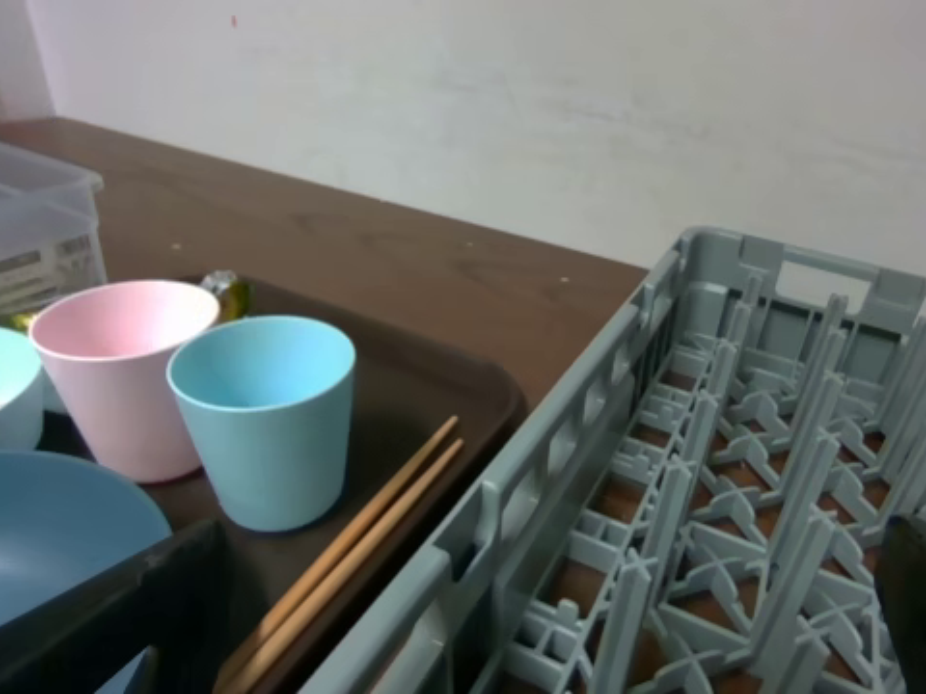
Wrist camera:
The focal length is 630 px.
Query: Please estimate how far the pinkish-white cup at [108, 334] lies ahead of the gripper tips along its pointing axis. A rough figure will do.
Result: 8in
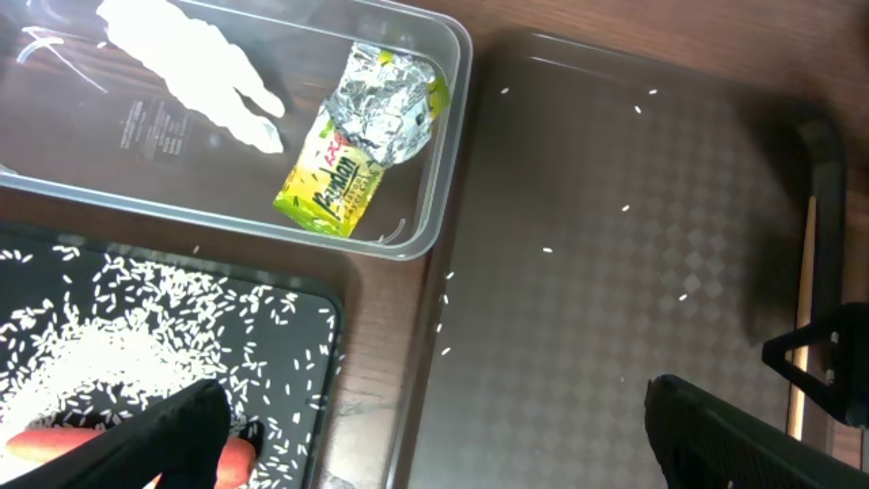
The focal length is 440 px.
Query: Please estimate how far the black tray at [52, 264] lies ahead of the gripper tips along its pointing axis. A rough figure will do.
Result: 7in
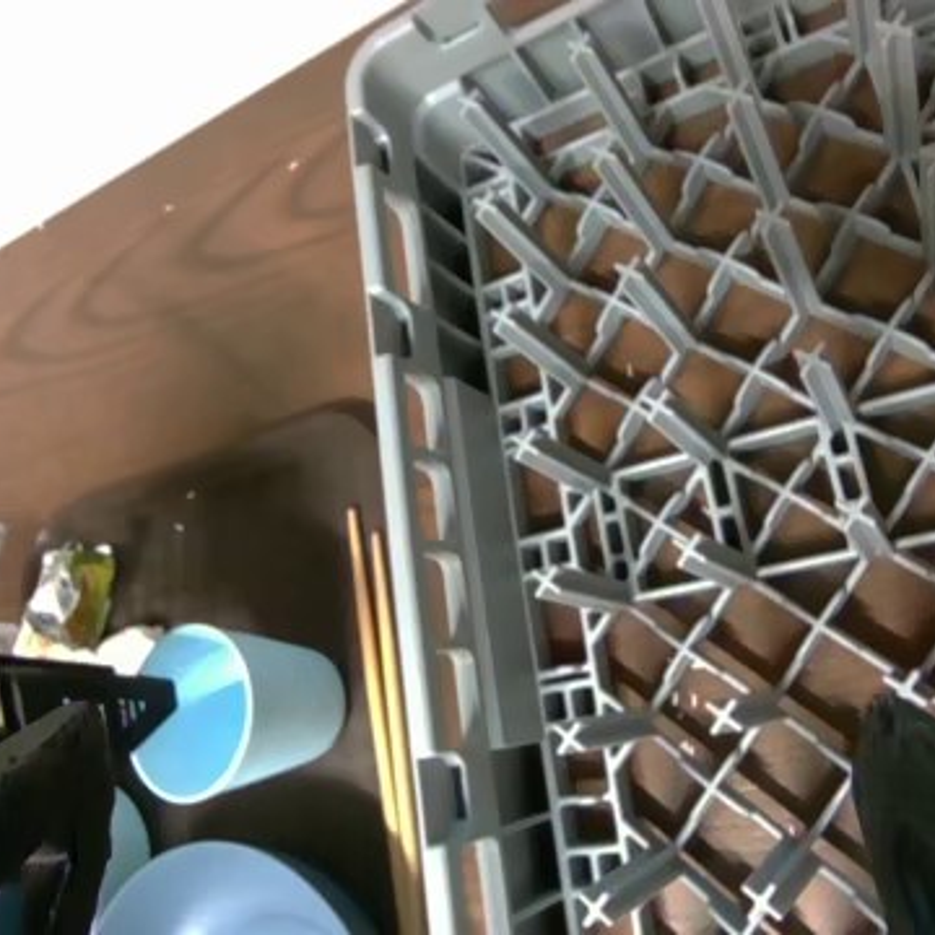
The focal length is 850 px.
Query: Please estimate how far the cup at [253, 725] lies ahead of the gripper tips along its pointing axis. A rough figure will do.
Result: 8in
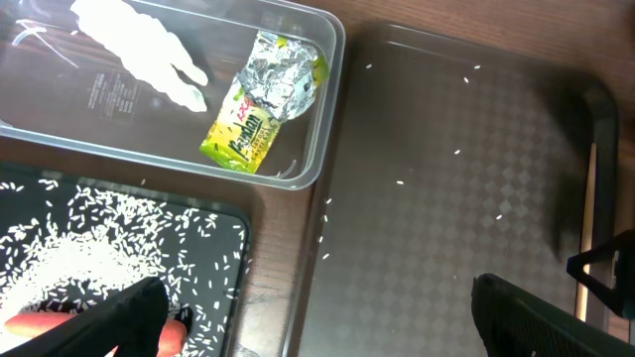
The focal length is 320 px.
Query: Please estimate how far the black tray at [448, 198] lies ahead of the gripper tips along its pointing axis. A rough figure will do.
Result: 8in
